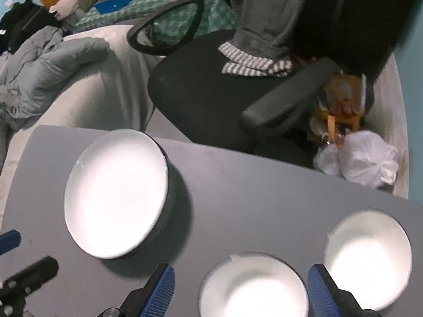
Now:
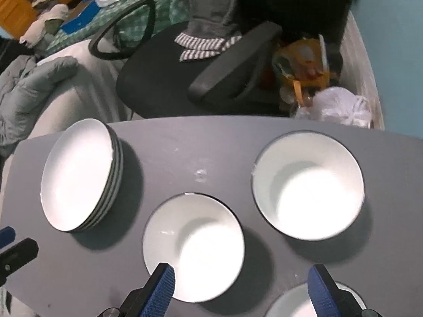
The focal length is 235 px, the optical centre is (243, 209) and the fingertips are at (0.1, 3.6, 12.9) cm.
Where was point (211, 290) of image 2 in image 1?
out of view
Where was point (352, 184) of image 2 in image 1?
[398, 264]
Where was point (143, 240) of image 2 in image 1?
[201, 296]
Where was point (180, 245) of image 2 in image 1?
[228, 296]
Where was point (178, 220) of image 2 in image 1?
[233, 272]
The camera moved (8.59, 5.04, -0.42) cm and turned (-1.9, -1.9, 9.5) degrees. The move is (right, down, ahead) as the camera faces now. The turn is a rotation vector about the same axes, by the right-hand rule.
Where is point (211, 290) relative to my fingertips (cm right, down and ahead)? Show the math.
Match in image 1: out of view, so can't triangulate
Depth by eye ≈ 23.2 cm
Right of the camera ≈ -3.4 cm
Down from the camera ≈ 8.4 cm
From the fingertips = (right, down, depth) − fingertips = (-3.4, 8.4, 23.2) − (0.1, 3.6, 12.9) = (-3.5, 4.8, 10.3) cm
Is that point where the fingertips would close? no
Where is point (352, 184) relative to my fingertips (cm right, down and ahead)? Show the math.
Match in image 1: (398, 264)
Lens distortion: too large to triangulate
Depth by eye ≈ 22.7 cm
Right of the camera ≈ 11.4 cm
Down from the camera ≈ -2.6 cm
From the fingertips = (right, down, depth) − fingertips = (11.4, -2.6, 22.7) − (0.1, 3.6, 12.9) = (11.3, -6.2, 9.8) cm
Is that point where the fingertips would close? no
